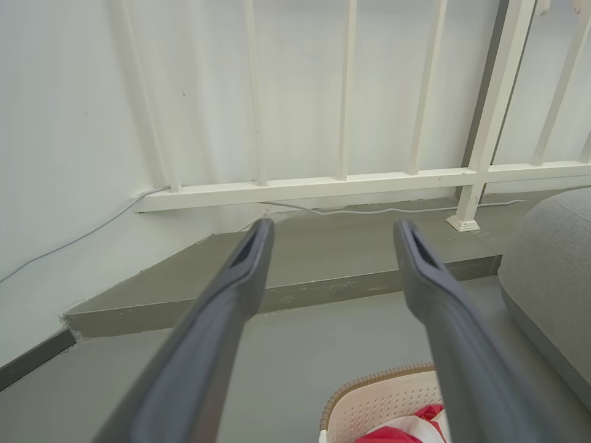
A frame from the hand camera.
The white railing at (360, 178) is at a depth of 74.6 centimetres.
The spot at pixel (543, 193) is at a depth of 104.1 centimetres.
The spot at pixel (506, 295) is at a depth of 61.1 centimetres.
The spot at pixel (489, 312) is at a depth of 67.3 centimetres.
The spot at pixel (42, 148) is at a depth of 51.6 centimetres.
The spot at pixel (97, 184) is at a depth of 60.7 centimetres.
